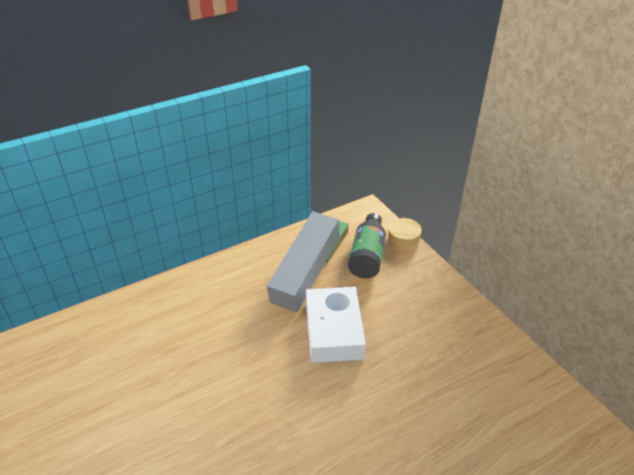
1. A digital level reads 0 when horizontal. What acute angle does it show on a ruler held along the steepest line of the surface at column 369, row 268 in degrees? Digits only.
90
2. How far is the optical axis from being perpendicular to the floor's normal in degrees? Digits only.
41
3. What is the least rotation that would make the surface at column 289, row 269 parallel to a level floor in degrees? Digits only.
9
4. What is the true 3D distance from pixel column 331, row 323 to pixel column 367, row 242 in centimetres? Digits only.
17
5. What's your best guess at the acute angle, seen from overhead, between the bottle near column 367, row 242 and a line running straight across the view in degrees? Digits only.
78
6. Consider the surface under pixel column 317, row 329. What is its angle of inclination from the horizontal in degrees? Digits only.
0
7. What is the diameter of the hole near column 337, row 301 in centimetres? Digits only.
4
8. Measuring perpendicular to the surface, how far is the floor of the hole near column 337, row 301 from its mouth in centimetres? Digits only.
3
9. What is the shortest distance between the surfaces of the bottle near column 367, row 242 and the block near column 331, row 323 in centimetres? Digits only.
5
